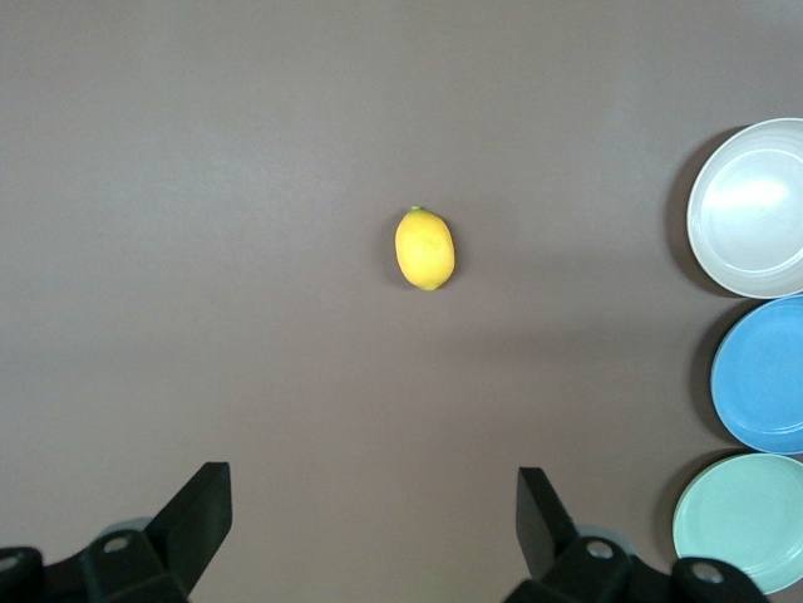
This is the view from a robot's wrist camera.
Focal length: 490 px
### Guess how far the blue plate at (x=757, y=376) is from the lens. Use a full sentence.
Looking through the camera, the blue plate at (x=757, y=376) is about 0.582 meters away.

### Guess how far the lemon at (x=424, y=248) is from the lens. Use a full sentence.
Looking through the camera, the lemon at (x=424, y=248) is about 0.509 meters away.

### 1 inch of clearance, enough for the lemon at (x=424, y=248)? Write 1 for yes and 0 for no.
0

